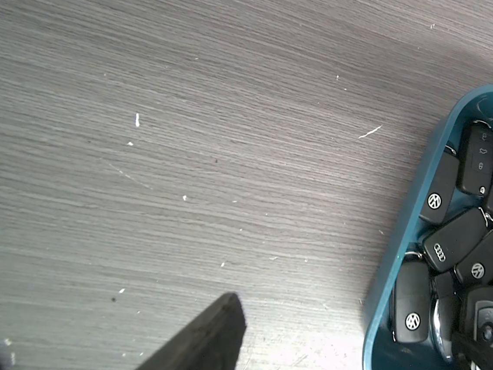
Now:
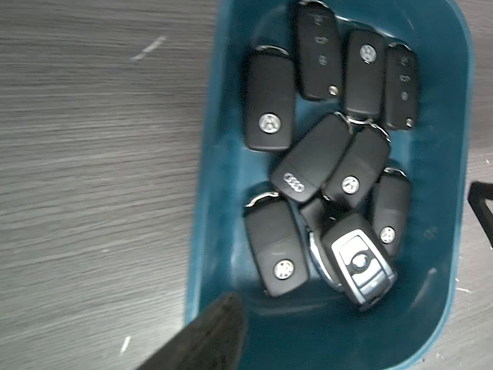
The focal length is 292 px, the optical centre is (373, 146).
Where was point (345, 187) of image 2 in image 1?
[473, 271]
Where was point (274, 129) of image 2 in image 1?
[436, 206]
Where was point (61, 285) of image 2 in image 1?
[276, 275]
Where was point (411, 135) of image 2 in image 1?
out of view
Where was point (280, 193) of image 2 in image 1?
[425, 256]
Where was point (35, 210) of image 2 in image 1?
[281, 218]
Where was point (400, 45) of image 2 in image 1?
out of view
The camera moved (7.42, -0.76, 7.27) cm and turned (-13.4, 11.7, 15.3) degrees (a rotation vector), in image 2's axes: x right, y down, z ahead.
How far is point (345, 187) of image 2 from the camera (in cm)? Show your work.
Same point in image 1: (473, 271)
Lens distortion: small, but non-square pixels can throw off triangulation
Depth ~ 22.0 cm
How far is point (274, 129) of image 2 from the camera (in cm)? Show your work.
Same point in image 1: (436, 206)
Lens distortion: small
Without the rotation = (436, 206) rotated by (13.4, -11.7, -15.3) degrees = (379, 127)
Parallax in x = 379 - 274 = 105 px
Pixels from centre = 379 - 373 = 6 px
Depth = (focal length * move right - pixels from centre * move ahead) / parallax = (292 * 7.42 - 6 * 7.27) / 105 = (2166.64 - 43.62) / 105 = 2123.02 / 105 = 20.2 cm
